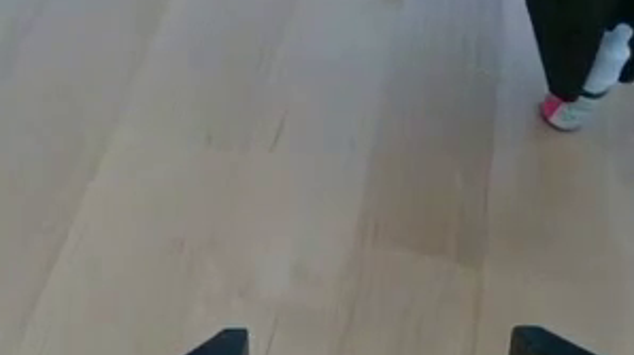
The actual distance between the point at (377,186) and the point at (396,188) is close to 0.8 cm.
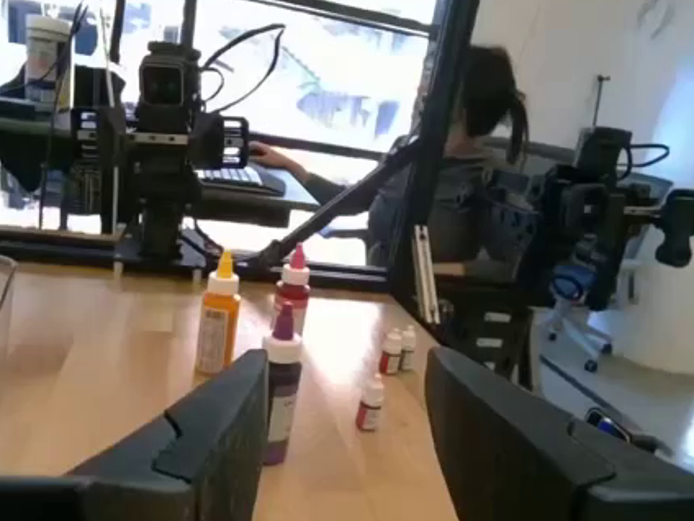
The actual distance between the point at (154,341) and the point at (462,320) is close to 50.3 cm.
